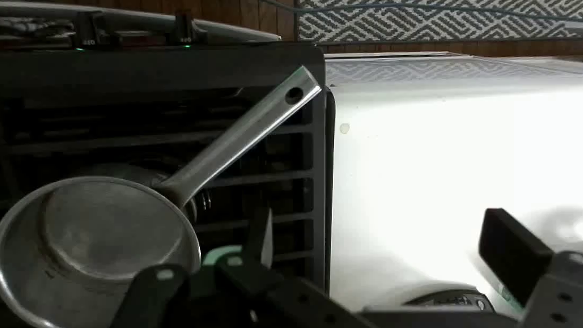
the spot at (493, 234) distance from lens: 0.145 m
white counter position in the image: (413, 157)
